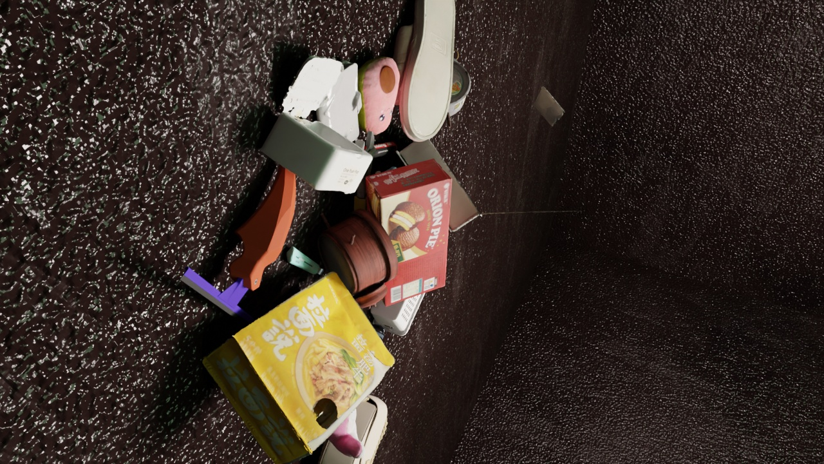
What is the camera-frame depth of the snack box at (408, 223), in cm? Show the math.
Edge pixels: (404, 166), (425, 292)
True span parallel to the image plane ≈ 20.1 cm
Span in the image = √((425 - 404)² + (292 - 166)²) = 128 px
Focal length ≈ 590 px
Depth = focal length · true span / span in the image = 590 · 20.1 / 128 = 92.6 cm
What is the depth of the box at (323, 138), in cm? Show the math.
Edge pixels: (357, 65), (303, 181)
True span parallel to the image plane ≈ 15.1 cm
Span in the image = √((357 - 303)² + (181 - 65)²) = 128 px
Depth = focal length · true span / span in the image = 590 · 15.1 / 128 = 69.6 cm
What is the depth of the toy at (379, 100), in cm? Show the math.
Edge pixels: (378, 57), (378, 134)
True span parallel to the image plane ≈ 11.1 cm
Span in the image = 134 - 57 = 77 px
Depth = focal length · true span / span in the image = 590 · 11.1 / 77 = 85.1 cm
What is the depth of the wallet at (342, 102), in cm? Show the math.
Edge pixels: (352, 63), (352, 142)
True span parallel to the image plane ≈ 10.5 cm
Span in the image = 142 - 63 = 79 px
Depth = focal length · true span / span in the image = 590 · 10.5 / 79 = 78.4 cm
